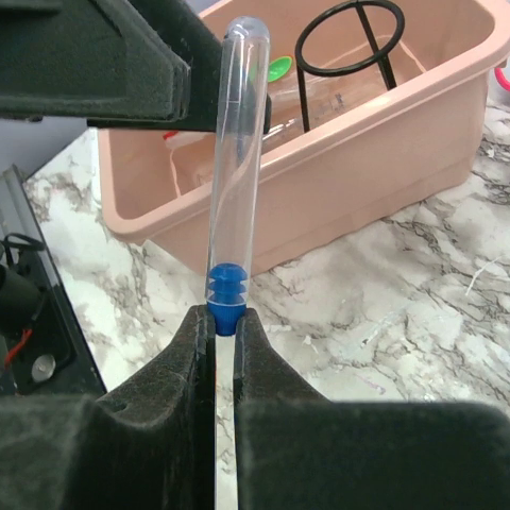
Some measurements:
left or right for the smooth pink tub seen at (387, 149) right
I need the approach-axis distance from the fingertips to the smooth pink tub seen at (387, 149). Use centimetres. 17.3
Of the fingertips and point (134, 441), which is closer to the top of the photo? the fingertips
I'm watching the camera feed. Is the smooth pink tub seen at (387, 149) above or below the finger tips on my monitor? above
